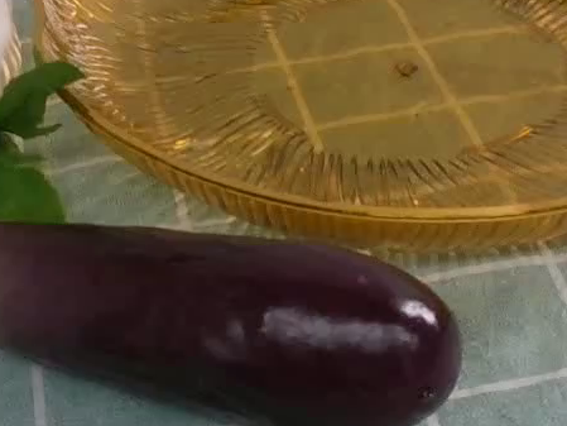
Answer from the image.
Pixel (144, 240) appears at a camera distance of 27 cm.
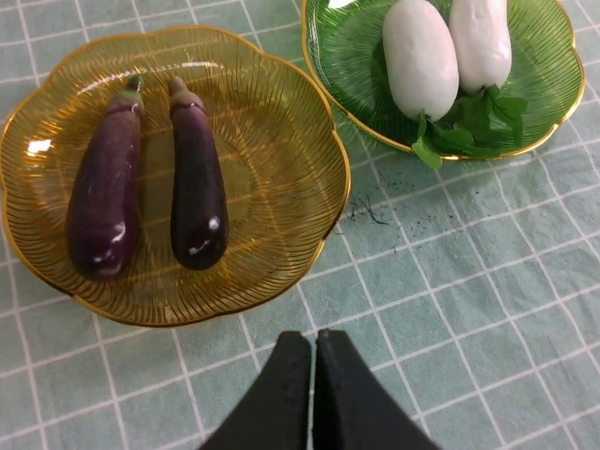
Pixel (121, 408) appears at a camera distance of 37 cm.
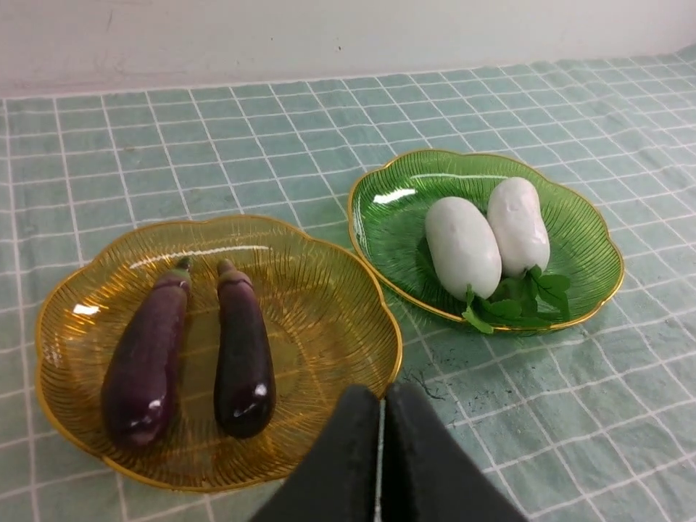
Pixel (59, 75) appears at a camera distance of 73 cm.
